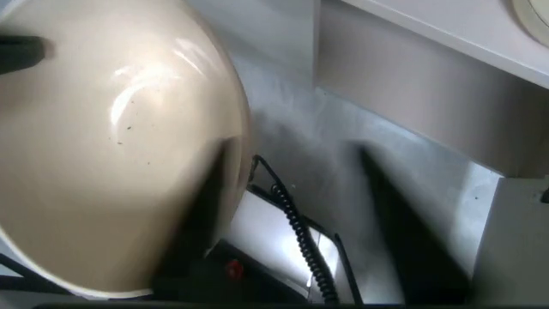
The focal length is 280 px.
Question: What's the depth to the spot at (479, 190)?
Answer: 60.6 cm

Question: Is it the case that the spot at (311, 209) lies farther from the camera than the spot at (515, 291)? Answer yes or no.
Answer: yes

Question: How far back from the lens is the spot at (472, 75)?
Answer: 50.5 cm

